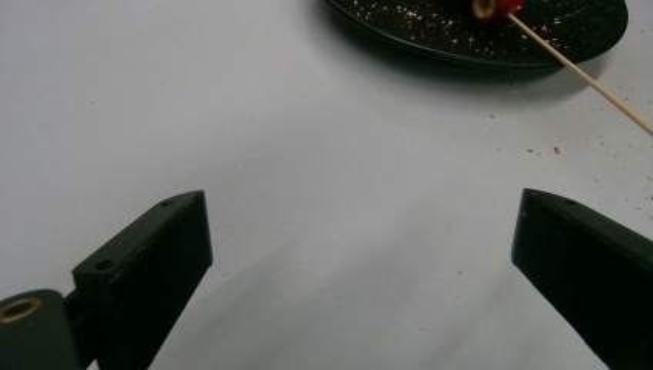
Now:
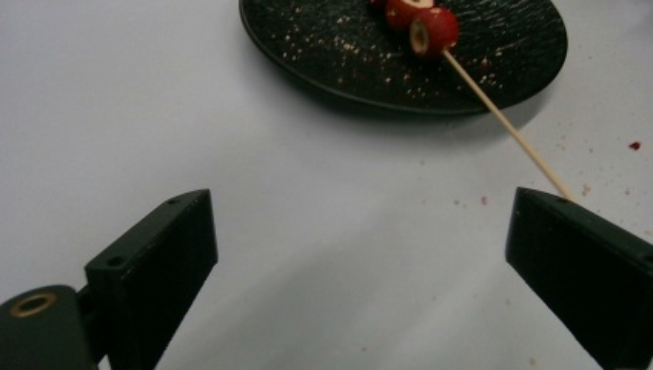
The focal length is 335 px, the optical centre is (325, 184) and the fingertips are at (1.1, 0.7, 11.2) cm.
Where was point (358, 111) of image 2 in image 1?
[424, 72]
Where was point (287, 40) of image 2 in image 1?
[355, 5]
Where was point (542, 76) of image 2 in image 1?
[607, 38]
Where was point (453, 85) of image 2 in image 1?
[518, 47]
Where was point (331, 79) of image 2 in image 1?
[404, 36]
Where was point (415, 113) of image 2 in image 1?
[486, 64]
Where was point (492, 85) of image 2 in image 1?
[557, 46]
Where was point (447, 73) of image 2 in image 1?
[509, 38]
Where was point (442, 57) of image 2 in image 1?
[507, 21]
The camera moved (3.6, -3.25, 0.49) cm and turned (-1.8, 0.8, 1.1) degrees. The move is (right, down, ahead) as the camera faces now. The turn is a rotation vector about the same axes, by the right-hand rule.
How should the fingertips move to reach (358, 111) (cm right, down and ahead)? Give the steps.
In image 1: (424, 72)
Lens distortion: small
With the camera's turn undone = (424, 72) rotated by (1.8, -0.8, -1.1) degrees = (418, 59)
Disparity in x = 418 - 358 = 60 px
Pixels from centre = 418 - 325 = 93 px
Depth = (focal length * move right - pixels from centre * move ahead) / disparity = (335 * 3.6 - 93 * 0.49) / 60 = (1206 - 45.57) / 60 = 1160.43 / 60 = 19.3 cm
Right of the camera = (x - centre x) * depth / focal length = (358 - 325) * 19.3 / 335 = 1.9 cm
Down from the camera = (y - centre y) * depth / focal length = (111 - 184) * 19.3 / 335 = -4.2 cm
Offset = (right, down, depth) - fingertips = (1.9, -4.2, 19.3) - (1.1, 0.7, 11.2) = (0.8, -4.9, 8.1) cm
If I closed now, would that point be between the fingertips? no
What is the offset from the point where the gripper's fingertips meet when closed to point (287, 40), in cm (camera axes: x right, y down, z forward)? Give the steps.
In image 1: (355, 5)
Lens distortion: small
With the camera's turn undone = (355, 5) rotated by (1.8, -0.8, -1.1) degrees = (347, -9)
Disparity in x = 347 - 287 = 60 px
Pixels from centre = 347 - 325 = 22 px
Depth = (focal length * move right - pixels from centre * move ahead) / disparity = (335 * 3.6 - 22 * 0.49) / 60 = (1206 - 10.78) / 60 = 1195.22 / 60 = 19.9 cm
Right of the camera = (x - centre x) * depth / focal length = (287 - 325) * 19.9 / 335 = -2.3 cm
Down from the camera = (y - centre y) * depth / focal length = (40 - 184) * 19.9 / 335 = -8.6 cm
Offset = (right, down, depth) - fingertips = (-2.3, -8.6, 19.9) - (1.1, 0.7, 11.2) = (-3.4, -9.3, 8.7) cm
If I closed now, would that point be between the fingertips? no
